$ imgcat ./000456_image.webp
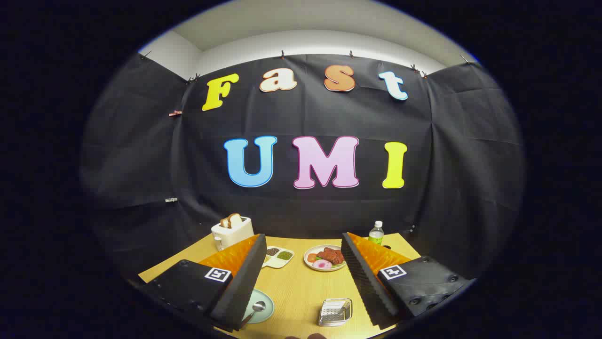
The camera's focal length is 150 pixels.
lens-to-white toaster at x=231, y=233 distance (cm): 58.0
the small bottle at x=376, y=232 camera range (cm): 53.5
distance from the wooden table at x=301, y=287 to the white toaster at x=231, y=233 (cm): 39.0
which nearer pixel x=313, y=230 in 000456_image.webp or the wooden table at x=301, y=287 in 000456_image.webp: wooden table at x=301, y=287 in 000456_image.webp
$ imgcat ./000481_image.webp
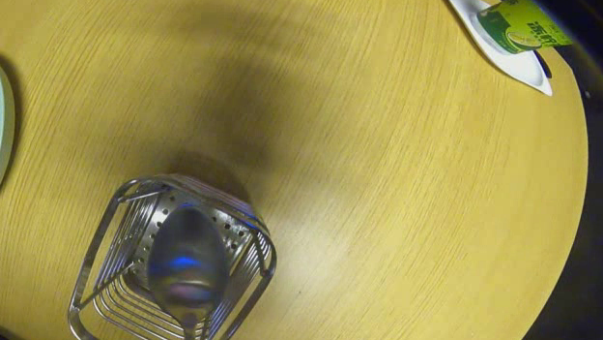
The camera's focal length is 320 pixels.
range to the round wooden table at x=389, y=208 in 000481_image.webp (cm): 23.6
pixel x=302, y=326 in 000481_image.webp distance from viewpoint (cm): 22.0
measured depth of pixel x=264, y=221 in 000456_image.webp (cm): 88.7
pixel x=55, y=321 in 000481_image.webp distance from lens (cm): 18.3
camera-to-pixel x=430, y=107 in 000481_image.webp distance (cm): 24.8
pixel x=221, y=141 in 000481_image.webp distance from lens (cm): 21.7
